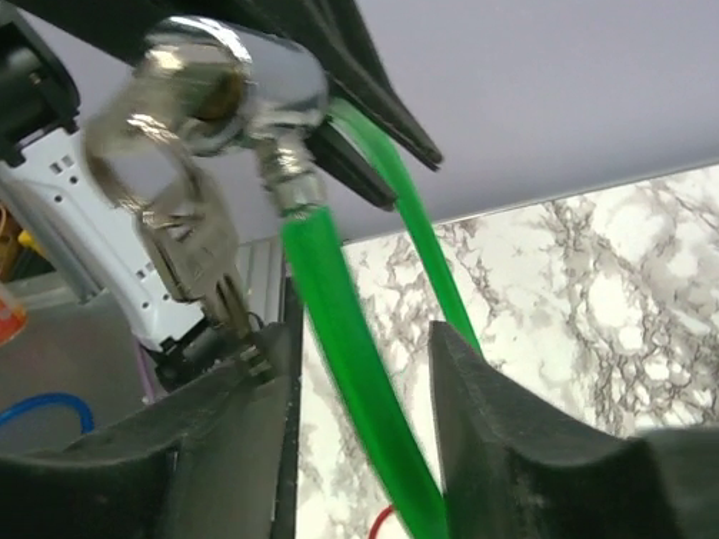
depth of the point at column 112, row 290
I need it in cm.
About 48.0 cm.
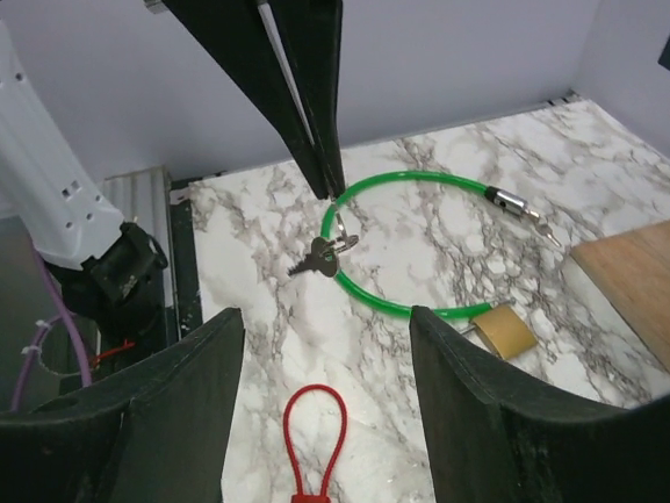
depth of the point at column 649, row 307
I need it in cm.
About 49.3 cm.
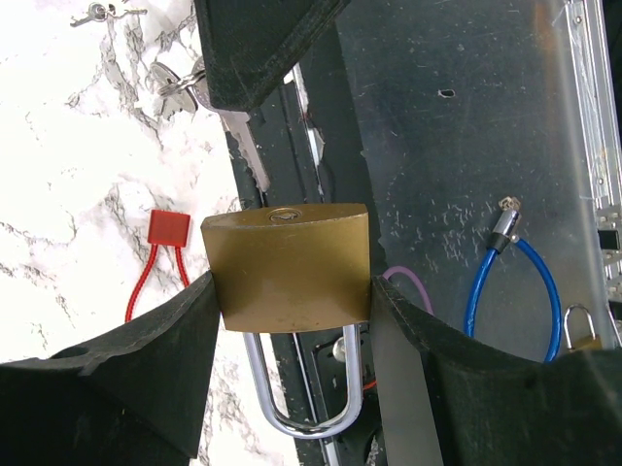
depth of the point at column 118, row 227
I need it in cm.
About 34.0 cm.
